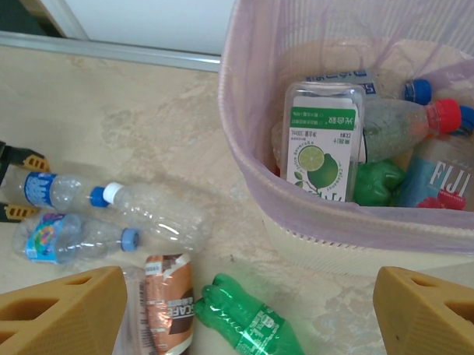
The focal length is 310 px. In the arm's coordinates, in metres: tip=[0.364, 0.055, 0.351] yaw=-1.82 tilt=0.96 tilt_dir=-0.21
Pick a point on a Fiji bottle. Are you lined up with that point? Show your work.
Fiji bottle: at (444, 184)
Spot straight below the gripper: (264, 318)
Offset right in the image ≈ 0.173 m
Offset up in the image ≈ 0.111 m
Image right, in the arm's axes = (cos(yaw), sin(yaw)) = (cos(-1.82), sin(-1.82)) = (-0.247, -0.969)
Image up, in the arm's axes = (-sin(yaw), cos(yaw)) = (0.969, -0.247)
Move = offset right × image right + offset up × image up = 0.173 × (-0.247, -0.969) + 0.111 × (0.969, -0.247) = (0.065, -0.195) m
Goal = tip + move = (0.364, 0.055) + (0.065, -0.195) = (0.429, -0.140) m
Distance to move = √(0.065² + (-0.195)²) = 0.206 m
Lined up (within 0.02 m)? 0.206 ≥ 0.02, so no
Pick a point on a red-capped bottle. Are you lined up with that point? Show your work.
Red-capped bottle: at (397, 125)
Spot straight below the gripper: (264, 318)
Offset right in the image ≈ 0.132 m
Offset up in the image ≈ 0.163 m
Image right, in the arm's axes = (cos(yaw), sin(yaw)) = (cos(-1.82), sin(-1.82)) = (-0.247, -0.969)
Image up, in the arm's axes = (-sin(yaw), cos(yaw)) = (0.969, -0.247)
Move = offset right × image right + offset up × image up = 0.132 × (-0.247, -0.969) + 0.163 × (0.969, -0.247) = (0.125, -0.168) m
Goal = tip + move = (0.364, 0.055) + (0.125, -0.168) = (0.489, -0.113) m
Distance to move = √(0.125² + (-0.168)²) = 0.209 m
Lined up (within 0.02 m)? 0.209 ≥ 0.02, so no
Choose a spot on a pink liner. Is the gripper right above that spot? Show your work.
Pink liner: at (233, 102)
Spot straight below the gripper: (264, 318)
Offset right in the image ≈ -0.012 m
Offset up in the image ≈ 0.103 m
Image right, in the arm's axes = (cos(yaw), sin(yaw)) = (cos(-1.82), sin(-1.82)) = (-0.247, -0.969)
Image up, in the arm's axes = (-sin(yaw), cos(yaw)) = (0.969, -0.247)
Move = offset right × image right + offset up × image up = -0.012 × (-0.247, -0.969) + 0.103 × (0.969, -0.247) = (0.103, -0.014) m
Goal = tip + move = (0.364, 0.055) + (0.103, -0.014) = (0.467, 0.041) m
Distance to move = √(0.103² + (-0.014)²) = 0.104 m
Lined up (within 0.02 m)? 0.104 ≥ 0.02, so no
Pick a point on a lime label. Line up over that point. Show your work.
Lime label: at (323, 149)
Spot straight below the gripper: (264, 318)
Offset right in the image ≈ 0.055 m
Offset up in the image ≈ 0.124 m
Image right, in the arm's axes = (cos(yaw), sin(yaw)) = (cos(-1.82), sin(-1.82)) = (-0.247, -0.969)
Image up, in the arm's axes = (-sin(yaw), cos(yaw)) = (0.969, -0.247)
Move = offset right × image right + offset up × image up = 0.055 × (-0.247, -0.969) + 0.124 × (0.969, -0.247) = (0.107, -0.084) m
Goal = tip + move = (0.364, 0.055) + (0.107, -0.084) = (0.471, -0.029) m
Distance to move = √(0.107² + (-0.084)²) = 0.136 m
Lined up before moving (within 0.02 m)? 0.136 ≥ 0.02, so no
